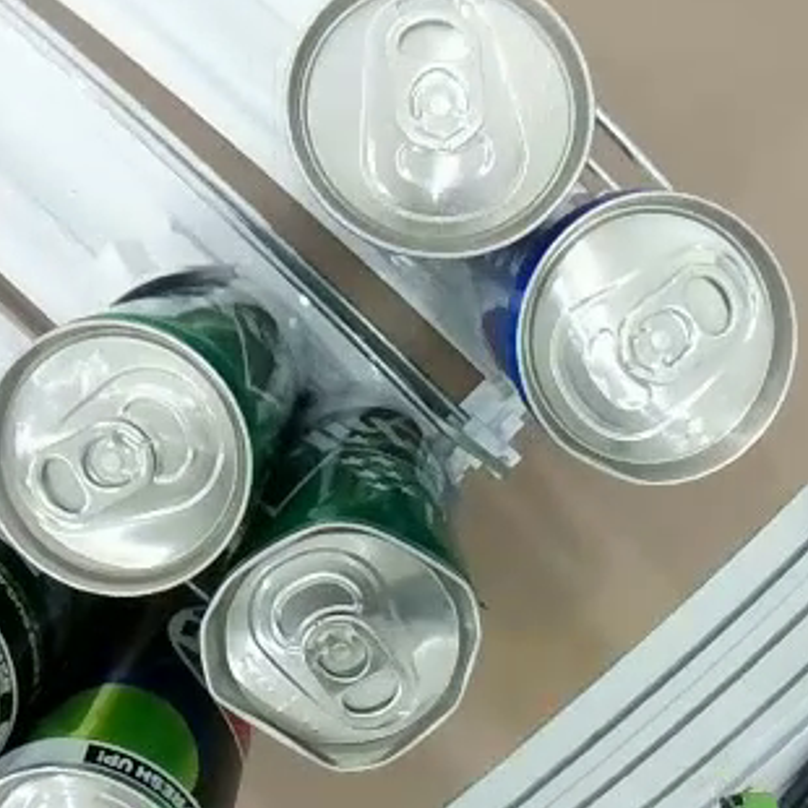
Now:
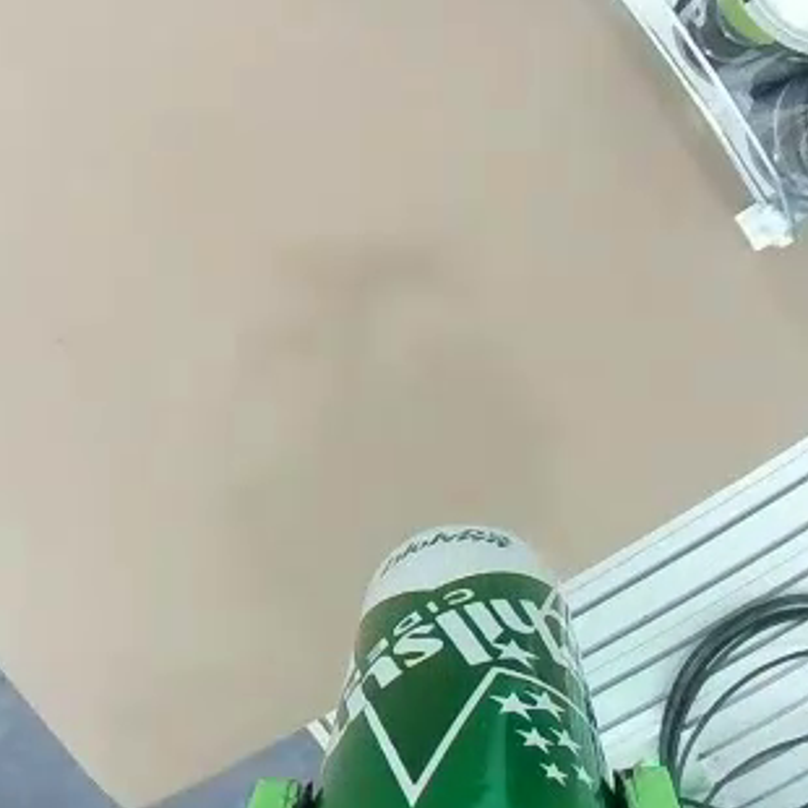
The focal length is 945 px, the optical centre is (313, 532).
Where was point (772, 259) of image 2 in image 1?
hidden
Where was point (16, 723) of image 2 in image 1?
out of view
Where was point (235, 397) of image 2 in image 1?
out of view
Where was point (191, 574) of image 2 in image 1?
out of view
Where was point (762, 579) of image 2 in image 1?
out of view
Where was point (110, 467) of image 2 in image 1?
out of view
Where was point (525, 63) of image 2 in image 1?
out of view
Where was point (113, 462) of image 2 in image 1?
out of view
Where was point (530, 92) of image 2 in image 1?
out of view
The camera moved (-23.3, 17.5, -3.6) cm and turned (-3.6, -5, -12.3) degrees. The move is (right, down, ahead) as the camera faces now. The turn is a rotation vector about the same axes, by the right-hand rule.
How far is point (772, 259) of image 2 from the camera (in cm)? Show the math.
Same point in image 1: hidden, so can't triangulate
Depth ≈ 38.9 cm
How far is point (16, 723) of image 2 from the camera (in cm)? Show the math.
Same point in image 1: out of view, so can't triangulate
Depth ≈ 171.1 cm
